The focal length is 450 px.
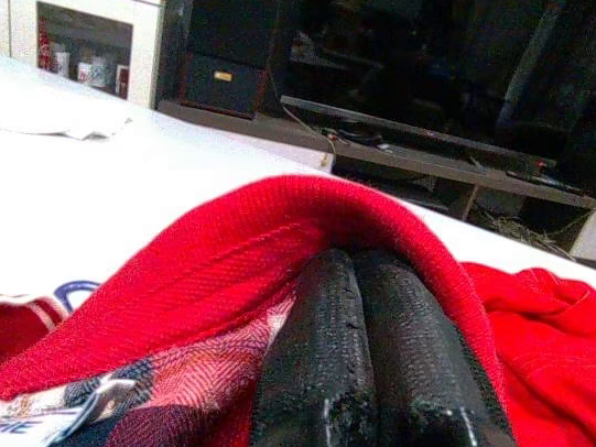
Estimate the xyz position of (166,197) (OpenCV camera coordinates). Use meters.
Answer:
(-0.139, -0.028, 0.479)

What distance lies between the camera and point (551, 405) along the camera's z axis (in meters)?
0.234

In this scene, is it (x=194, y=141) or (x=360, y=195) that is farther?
(x=194, y=141)

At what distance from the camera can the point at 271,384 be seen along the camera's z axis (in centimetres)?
6.1

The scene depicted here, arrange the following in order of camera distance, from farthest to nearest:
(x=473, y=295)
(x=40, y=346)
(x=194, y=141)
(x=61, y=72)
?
1. (x=61, y=72)
2. (x=194, y=141)
3. (x=40, y=346)
4. (x=473, y=295)

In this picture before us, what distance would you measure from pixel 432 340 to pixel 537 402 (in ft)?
0.743

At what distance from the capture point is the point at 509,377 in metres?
0.260

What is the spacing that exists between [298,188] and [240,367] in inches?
1.48

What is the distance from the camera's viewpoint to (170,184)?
0.517 meters

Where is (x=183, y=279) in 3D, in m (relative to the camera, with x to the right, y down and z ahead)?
(-0.025, 0.012, 0.100)

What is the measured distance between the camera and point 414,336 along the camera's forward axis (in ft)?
0.206

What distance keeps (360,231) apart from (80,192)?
1.366 ft

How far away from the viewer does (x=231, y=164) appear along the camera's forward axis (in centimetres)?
64.3

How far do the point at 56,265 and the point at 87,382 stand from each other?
0.258m

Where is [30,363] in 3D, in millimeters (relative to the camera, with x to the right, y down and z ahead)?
(-62, 32, 106)

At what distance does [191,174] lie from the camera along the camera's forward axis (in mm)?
565

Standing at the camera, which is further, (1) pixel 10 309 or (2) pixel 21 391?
(1) pixel 10 309

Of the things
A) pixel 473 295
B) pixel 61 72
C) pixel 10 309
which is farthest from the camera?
pixel 61 72

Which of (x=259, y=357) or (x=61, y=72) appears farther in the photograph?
(x=61, y=72)

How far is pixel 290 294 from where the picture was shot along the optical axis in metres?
0.102

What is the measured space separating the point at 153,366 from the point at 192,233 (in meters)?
0.029

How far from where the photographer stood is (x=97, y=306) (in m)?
0.108
